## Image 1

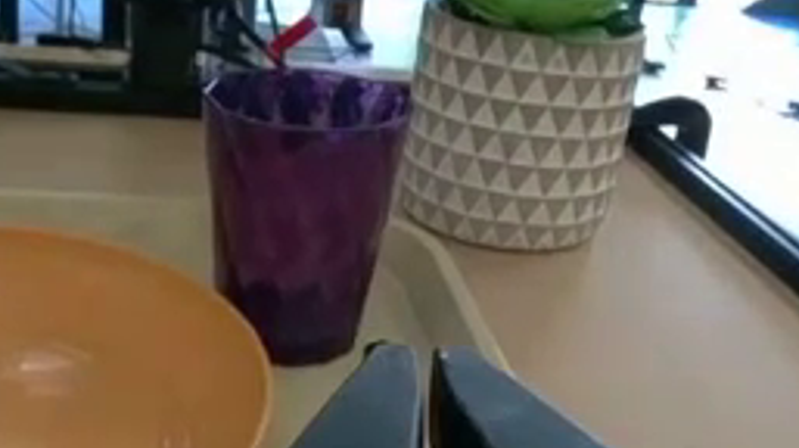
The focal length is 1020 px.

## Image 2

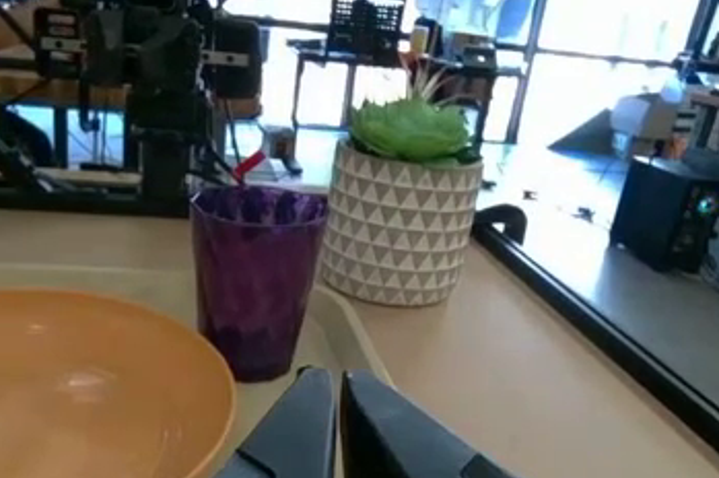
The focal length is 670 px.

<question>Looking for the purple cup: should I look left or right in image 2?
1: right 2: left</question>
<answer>2</answer>
